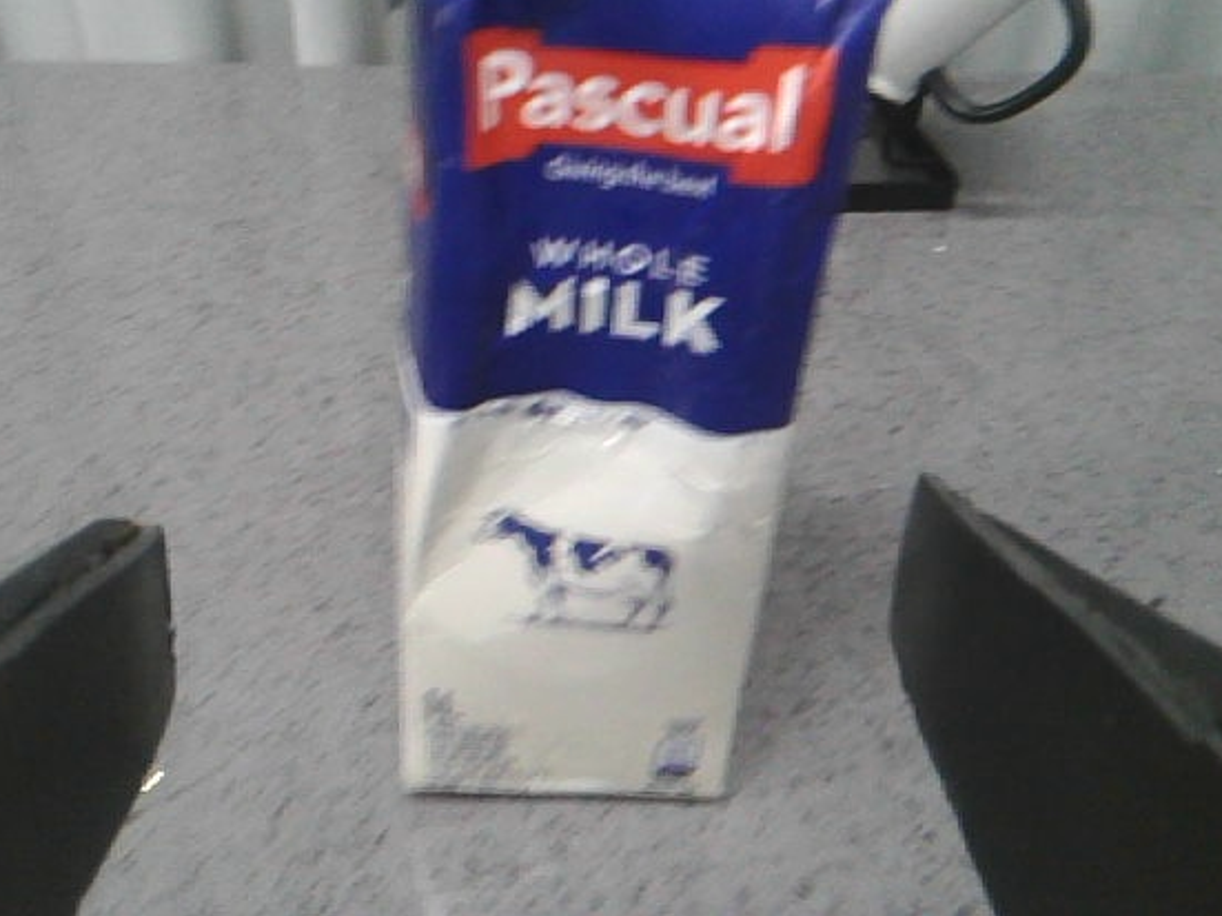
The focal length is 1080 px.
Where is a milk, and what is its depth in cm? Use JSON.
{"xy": [637, 92], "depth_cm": 16.0}
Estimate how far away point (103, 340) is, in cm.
40.2
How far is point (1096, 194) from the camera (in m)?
0.500
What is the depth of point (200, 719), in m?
0.271
